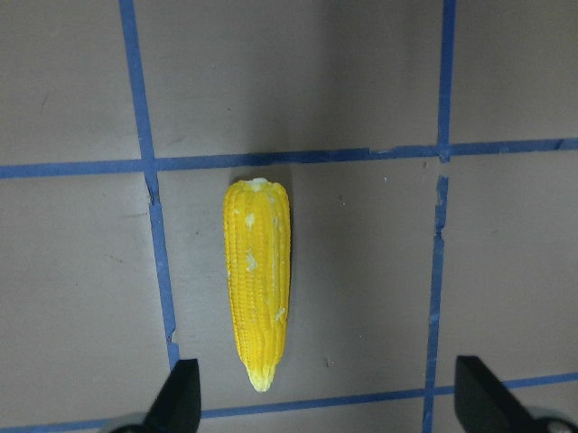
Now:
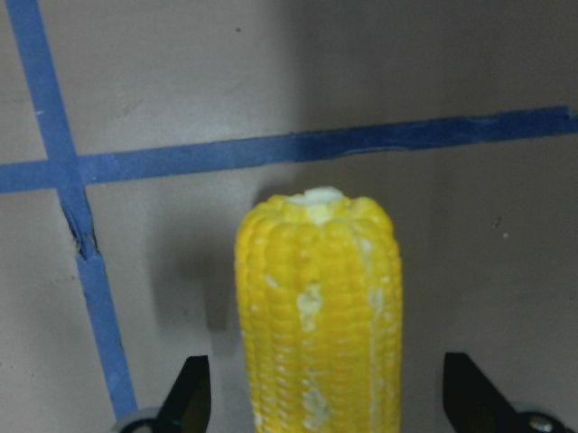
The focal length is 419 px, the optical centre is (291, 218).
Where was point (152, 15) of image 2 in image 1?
[192, 102]
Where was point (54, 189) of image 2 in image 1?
[142, 172]
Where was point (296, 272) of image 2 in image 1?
[245, 208]
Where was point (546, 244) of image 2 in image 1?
[363, 209]
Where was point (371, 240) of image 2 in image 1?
[274, 198]
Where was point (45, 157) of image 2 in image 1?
[140, 157]
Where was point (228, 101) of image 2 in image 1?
[222, 138]
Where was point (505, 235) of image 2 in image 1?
[343, 204]
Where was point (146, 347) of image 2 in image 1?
[177, 249]
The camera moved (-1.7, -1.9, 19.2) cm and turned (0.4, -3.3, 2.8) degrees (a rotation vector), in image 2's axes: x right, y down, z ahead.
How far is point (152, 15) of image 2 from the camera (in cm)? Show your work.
Same point in image 1: (192, 102)
Lens distortion: small
Without the rotation = (192, 102) rotated by (-0.4, 3.3, -2.8) degrees = (212, 111)
Disparity in y = 111 − 15 = 96 px
Pixels from centre = 111 − 218 = -107 px
Depth = (focal length × move down − pixels from centre × move ahead) / disparity = (419 × (-1.9) − (-107) × 19.2) / 96 = (-796.1 − (-2054.4)) / 96 = 1258.3 / 96 = 13.1 cm
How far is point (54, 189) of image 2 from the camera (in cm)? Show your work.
Same point in image 1: (142, 172)
Lens distortion: small
Without the rotation = (142, 172) rotated by (-0.4, 3.3, -2.8) degrees = (167, 182)
Disparity in x = 167 − 54 = 113 px
Pixels from centre = 167 − 291 = -124 px
Depth = (focal length × move right − pixels from centre × move ahead) / disparity = (419 × (-1.7) − (-124) × 19.2) / 113 = (-712.3 − (-2380.8)) / 113 = 1668.5 / 113 = 14.8 cm
